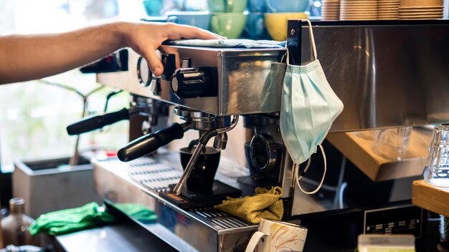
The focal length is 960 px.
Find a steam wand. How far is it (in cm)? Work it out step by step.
Location: (199, 150)
Edge pixels: (173, 192), (233, 115)
Span in the image = sqrt((233 - 173)^2 + (192 - 115)^2) = 98 px
Actual span ≈ 17.4 cm
Distance = focal length * actual span / span in the image = 960 * 17.4 / 98 = 170.4 cm
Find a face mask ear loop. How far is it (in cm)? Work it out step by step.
Location: (307, 168)
Edge pixels: (303, 192), (323, 149)
Span in the image = sqrt((323 - 303)^2 + (192 - 149)^2) = 47 px
Actual span ≈ 8.5 cm
Distance = focal length * actual span / span in the image = 960 * 8.5 / 47 = 173.6 cm
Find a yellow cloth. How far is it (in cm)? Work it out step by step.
Location: (255, 205)
Edge pixels: (215, 208), (282, 202)
Span in the image = sqrt((282 - 215)^2 + (208 - 202)^2) = 67 px
Actual span ≈ 11.8 cm
Distance = focal length * actual span / span in the image = 960 * 11.8 / 67 = 169.1 cm
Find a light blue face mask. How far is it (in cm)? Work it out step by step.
Location: (307, 110)
Edge pixels: (304, 192), (310, 23)
Span in the image = sqrt((310 - 304)^2 + (192 - 23)^2) = 169 px
Actual span ≈ 28.1 cm
Distance = focal length * actual span / span in the image = 960 * 28.1 / 169 = 159.6 cm
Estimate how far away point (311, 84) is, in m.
1.603
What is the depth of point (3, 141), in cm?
289.2
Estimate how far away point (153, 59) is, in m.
1.751
